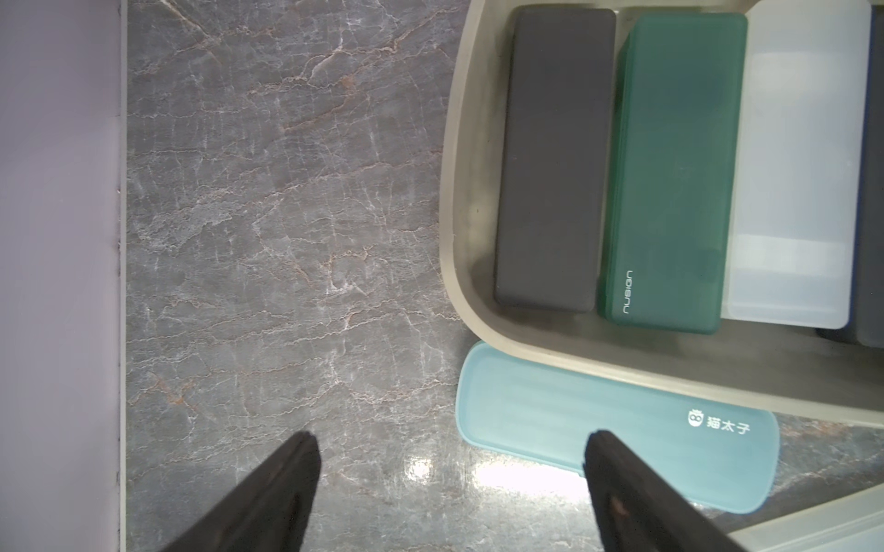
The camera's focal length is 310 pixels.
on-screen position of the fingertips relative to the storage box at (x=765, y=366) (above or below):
below
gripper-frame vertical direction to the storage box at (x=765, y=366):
down
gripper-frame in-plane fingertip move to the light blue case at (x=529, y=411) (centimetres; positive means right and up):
[6.3, -10.1]
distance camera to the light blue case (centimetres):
23.0
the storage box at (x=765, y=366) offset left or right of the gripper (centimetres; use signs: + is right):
22.7
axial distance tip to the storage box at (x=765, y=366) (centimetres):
10.5
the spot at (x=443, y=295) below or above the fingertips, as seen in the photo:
above
